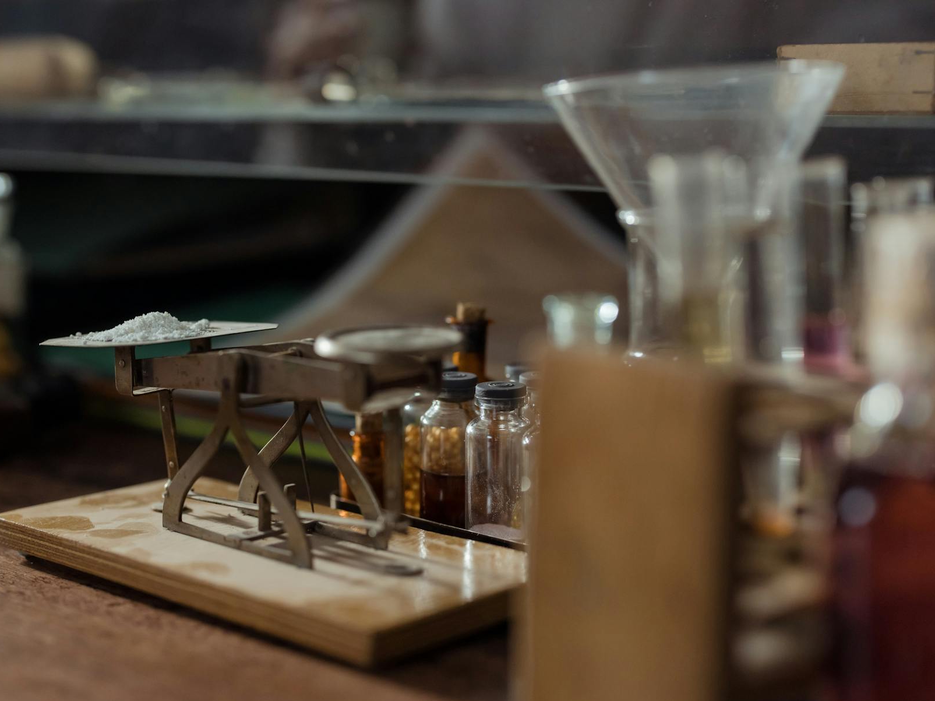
Input: Say whether the vintage balance scale is located less than 10 inches from the camera that shot this. True or false?
Output: False.
Input: Tell me the distance from the viewpoint to the metal scale lever. Report lengths in inches. Just the number.
Output: 25.7
Input: is the wooden block at pixel x=278, y=586 more distant from the lens than the point at x=844, y=492
True or false?
Output: True.
Input: For the log: distance between the wooden block at pixel x=278, y=586 and the metal scale lever at pixel x=306, y=386? Report lengths in inches. Just the number.
Output: 2.9
Input: What depth would a depth sensor at the camera report for the glass funnel? Report lengths in inches. Just the number.
Output: 26.5
Input: If you measured straight from the glass funnel at pixel x=687, y=127 to the vintage balance scale at pixel x=264, y=518 with a ruler, what would you get? Report lengths in inches. Just the number.
Output: 8.8
Input: Depth estimate for the point at x=579, y=381, please. Report lengths in inches. Just the number.
Output: 20.9
Input: Checking: how far is the point at x=353, y=159 from my camera right now? Report lengths in inches. Just the number.
Output: 37.2
